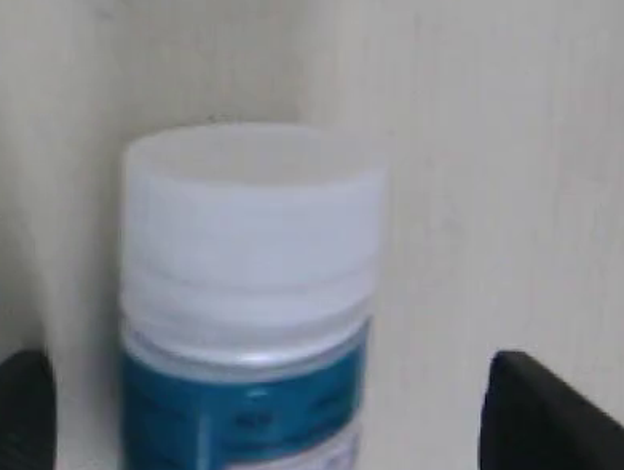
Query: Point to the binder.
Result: Can't see any binder
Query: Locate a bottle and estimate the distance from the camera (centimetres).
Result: (x=249, y=357), 9.9 centimeters
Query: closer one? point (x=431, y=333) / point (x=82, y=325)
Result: Point (x=82, y=325)
